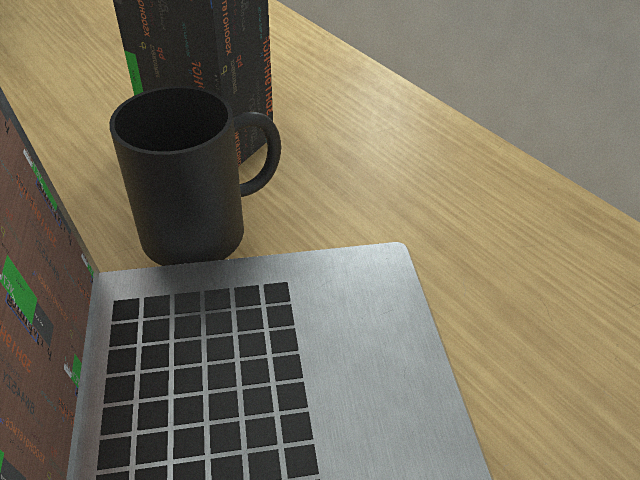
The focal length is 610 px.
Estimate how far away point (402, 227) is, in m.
0.456
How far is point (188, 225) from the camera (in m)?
0.392
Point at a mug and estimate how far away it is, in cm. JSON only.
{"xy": [189, 182], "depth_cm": 36.8}
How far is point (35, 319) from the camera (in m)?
0.294
